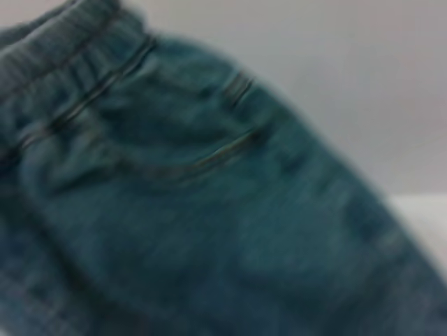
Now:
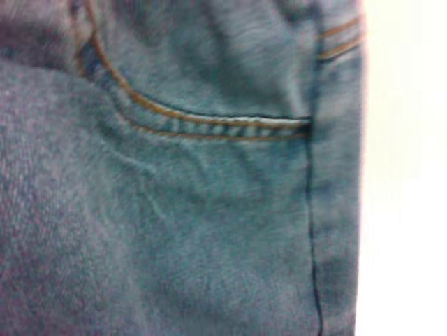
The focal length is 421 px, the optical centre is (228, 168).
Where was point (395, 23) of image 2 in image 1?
out of view
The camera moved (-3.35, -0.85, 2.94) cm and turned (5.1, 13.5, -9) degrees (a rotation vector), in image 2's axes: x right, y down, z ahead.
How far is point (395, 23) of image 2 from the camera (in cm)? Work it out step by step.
Same point in image 1: out of view, so can't triangulate
Depth ≈ 25.3 cm
